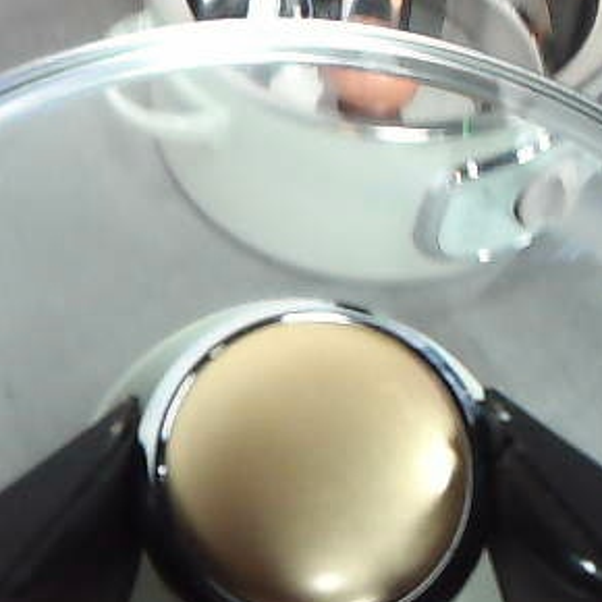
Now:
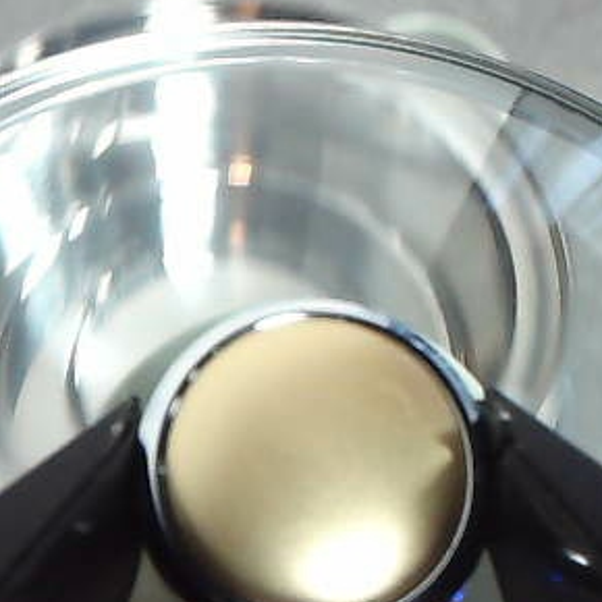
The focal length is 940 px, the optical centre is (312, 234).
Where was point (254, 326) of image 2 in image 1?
moved
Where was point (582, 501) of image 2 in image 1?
on the gripper
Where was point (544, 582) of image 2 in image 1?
on the gripper
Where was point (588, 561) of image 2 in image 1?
on the gripper
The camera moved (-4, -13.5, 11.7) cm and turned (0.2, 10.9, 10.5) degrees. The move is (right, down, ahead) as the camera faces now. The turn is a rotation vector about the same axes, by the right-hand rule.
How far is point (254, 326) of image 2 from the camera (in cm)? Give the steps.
Match in image 1: it moved, so can't triangulate
Depth ≈ 11.5 cm
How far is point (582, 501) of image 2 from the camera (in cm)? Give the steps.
Match in image 1: it moves with the camera, so can't triangulate
Depth ≈ 9.7 cm
